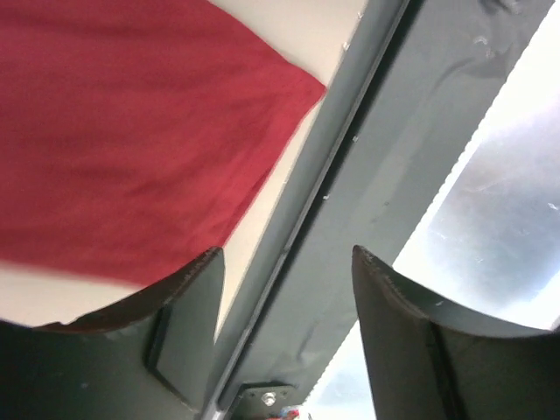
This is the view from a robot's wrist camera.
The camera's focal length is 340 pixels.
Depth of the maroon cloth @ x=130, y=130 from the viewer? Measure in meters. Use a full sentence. The maroon cloth @ x=130, y=130 appears at a camera distance of 0.200 meters.
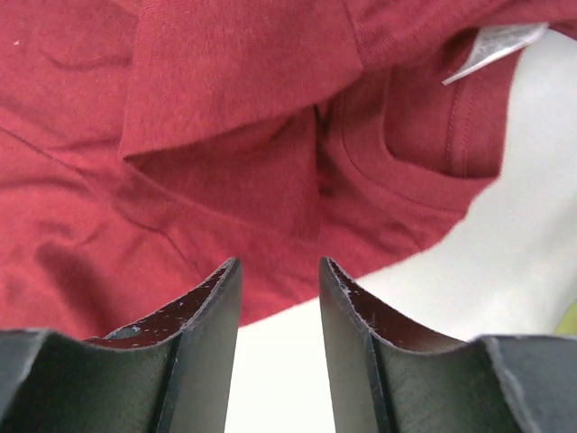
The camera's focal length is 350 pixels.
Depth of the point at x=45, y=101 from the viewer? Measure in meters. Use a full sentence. The point at x=45, y=101 appears at a camera distance of 0.162 meters.
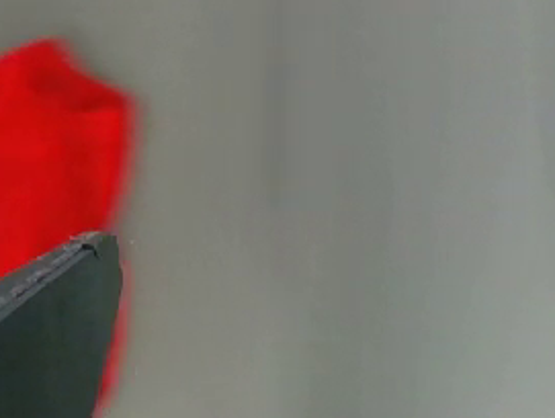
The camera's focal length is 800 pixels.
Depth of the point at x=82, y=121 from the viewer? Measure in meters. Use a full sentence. The point at x=82, y=121 appears at a camera distance of 0.403 meters.
